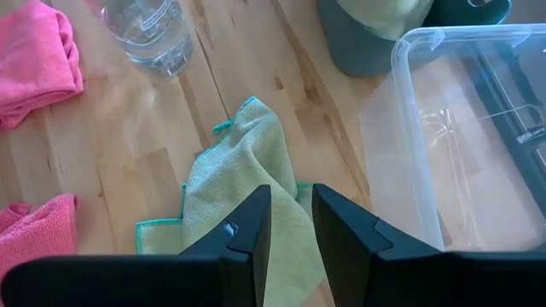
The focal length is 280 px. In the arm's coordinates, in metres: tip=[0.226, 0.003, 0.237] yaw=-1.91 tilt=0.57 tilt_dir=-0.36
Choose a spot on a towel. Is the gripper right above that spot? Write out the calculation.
Towel: pixel (230, 162)
Where the gripper would land: (278, 206)
Gap right in the image ≈ -0.052 m
Gap up in the image ≈ 0.044 m
Image right, in the arm's axes = (cos(yaw), sin(yaw)) = (cos(-1.91), sin(-1.91)) = (-0.333, -0.943)
Image up, in the arm's axes = (-sin(yaw), cos(yaw)) = (0.943, -0.333)
Move = gap right × image right + gap up × image up = -0.052 × (-0.333, -0.943) + 0.044 × (0.943, -0.333) = (0.059, 0.034) m
New position = tip + move = (0.226, 0.003) + (0.059, 0.034) = (0.285, 0.037) m
Distance to move = √(0.059² + 0.034²) = 0.068 m
Lined up (within 0.02 m)? 0.068 ≥ 0.02, so no
